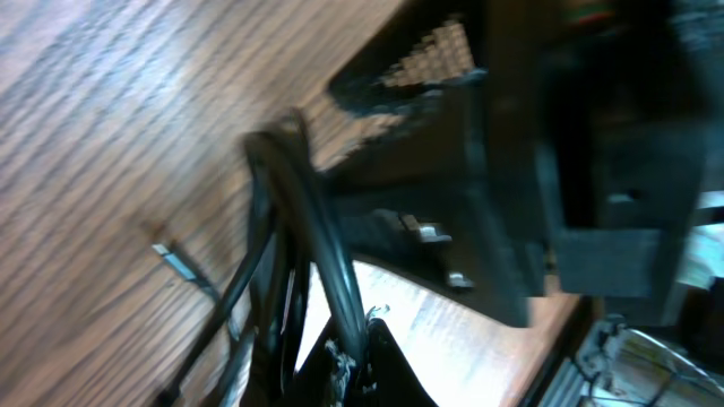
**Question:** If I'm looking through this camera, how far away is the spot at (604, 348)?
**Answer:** Its depth is about 40.1cm.

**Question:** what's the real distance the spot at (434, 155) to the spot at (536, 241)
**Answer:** Best guess: 2.5cm.

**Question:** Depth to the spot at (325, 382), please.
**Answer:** The depth is 6.1cm.

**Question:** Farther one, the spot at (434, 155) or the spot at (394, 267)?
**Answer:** The spot at (394, 267) sits farther back.

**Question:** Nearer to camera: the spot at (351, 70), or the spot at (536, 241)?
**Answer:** Looks like the spot at (536, 241).

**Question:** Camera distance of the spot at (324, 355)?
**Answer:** I'd estimate 7.0cm.

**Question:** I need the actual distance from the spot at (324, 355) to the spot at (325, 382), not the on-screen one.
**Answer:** Just about 0.9cm.

